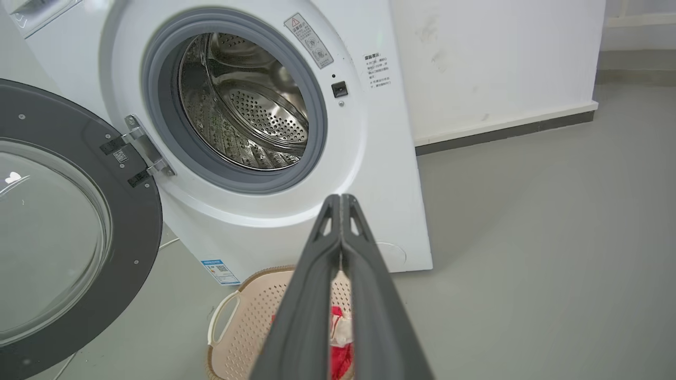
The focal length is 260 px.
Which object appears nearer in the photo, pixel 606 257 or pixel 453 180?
pixel 606 257

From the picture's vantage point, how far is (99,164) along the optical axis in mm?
457

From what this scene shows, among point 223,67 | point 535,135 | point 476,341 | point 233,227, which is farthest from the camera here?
point 535,135

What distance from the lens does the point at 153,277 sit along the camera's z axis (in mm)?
993

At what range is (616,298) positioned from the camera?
0.475m

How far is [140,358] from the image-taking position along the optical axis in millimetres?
710

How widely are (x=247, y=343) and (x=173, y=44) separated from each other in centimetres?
59.3

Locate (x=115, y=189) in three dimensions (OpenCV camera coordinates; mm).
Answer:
(-405, 1, 475)

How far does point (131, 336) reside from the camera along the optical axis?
31.05 inches

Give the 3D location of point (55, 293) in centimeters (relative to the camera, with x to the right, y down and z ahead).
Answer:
(-47.6, 17.9, 42.3)

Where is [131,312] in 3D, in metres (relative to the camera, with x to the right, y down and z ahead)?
(-0.699, 0.426, 0.879)

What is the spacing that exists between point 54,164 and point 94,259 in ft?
0.577

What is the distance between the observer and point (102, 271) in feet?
1.527

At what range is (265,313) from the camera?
0.637 meters

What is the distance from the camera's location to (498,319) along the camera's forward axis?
1.708 feet

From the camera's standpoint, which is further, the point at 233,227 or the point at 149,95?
the point at 233,227

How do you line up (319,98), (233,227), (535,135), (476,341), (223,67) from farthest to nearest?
(535,135)
(223,67)
(233,227)
(476,341)
(319,98)

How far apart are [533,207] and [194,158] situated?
2.826 ft

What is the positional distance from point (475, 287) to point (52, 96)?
2.869 feet

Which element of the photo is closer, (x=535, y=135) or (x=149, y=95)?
(x=149, y=95)

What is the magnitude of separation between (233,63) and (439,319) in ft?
2.873

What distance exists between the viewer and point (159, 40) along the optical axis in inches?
16.25

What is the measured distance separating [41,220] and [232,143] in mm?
485
